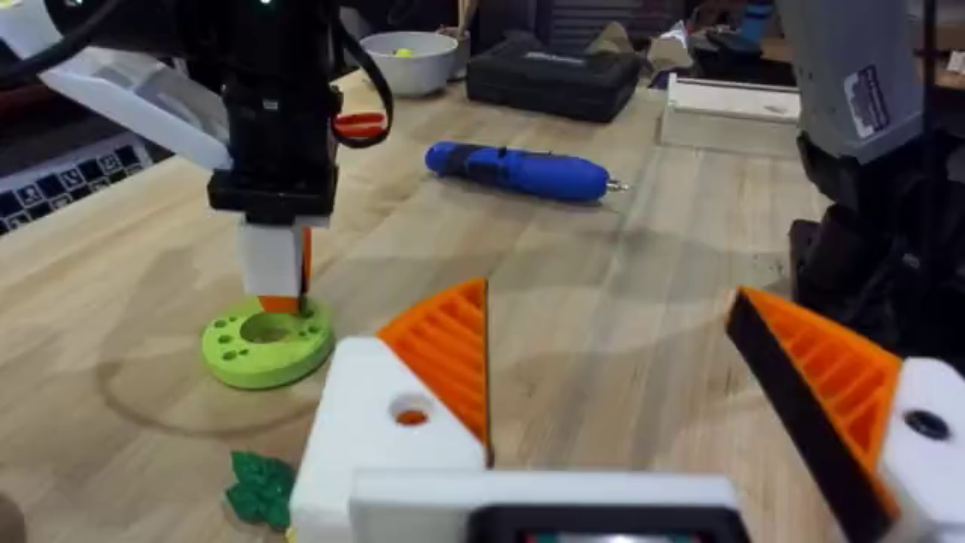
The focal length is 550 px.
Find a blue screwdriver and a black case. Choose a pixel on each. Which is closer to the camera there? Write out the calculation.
Blue screwdriver: at (564, 178), depth ≈ 57.0 cm
Black case: at (570, 85), depth ≈ 76.6 cm
Comparison: 57.0 < 76.6
Closer: blue screwdriver
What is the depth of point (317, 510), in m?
0.114
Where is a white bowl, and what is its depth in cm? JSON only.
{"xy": [416, 74], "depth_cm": 81.6}
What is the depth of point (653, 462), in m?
0.335
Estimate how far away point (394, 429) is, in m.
0.128
